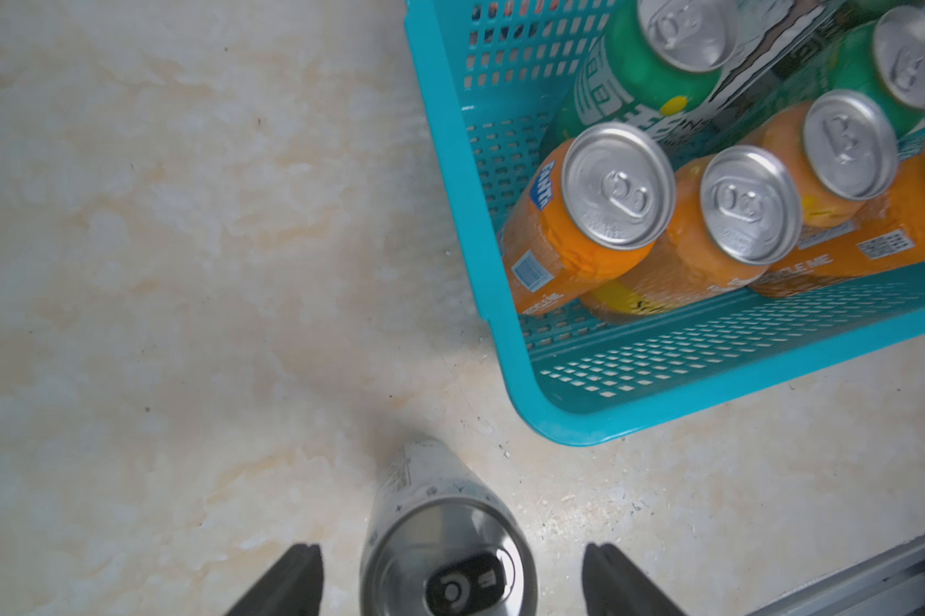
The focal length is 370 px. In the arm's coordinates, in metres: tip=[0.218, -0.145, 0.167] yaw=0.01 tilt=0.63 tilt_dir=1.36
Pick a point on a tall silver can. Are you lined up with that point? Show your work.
Tall silver can: at (447, 583)
Where the gripper would land, going straight down: (432, 528)
Gap right in the image ≈ 0.005 m
Gap up in the image ≈ -0.014 m
Image right, in the arm's axes = (cos(yaw), sin(yaw)) = (cos(0.01), sin(0.01)) = (1.000, 0.010)
Image up, in the arm's axes = (-sin(yaw), cos(yaw)) = (-0.010, 1.000)
Move = gap right × image right + gap up × image up = 0.005 × (1.000, 0.010) + (-0.014) × (-0.010, 1.000) = (0.005, -0.014) m
Goal = tip + move = (0.218, -0.145) + (0.005, -0.014) = (0.223, -0.159) m
Length of the move = √(0.005² + (-0.014)²) = 0.015 m
Lined up (within 0.02 m)? 0.015 < 0.02, so yes
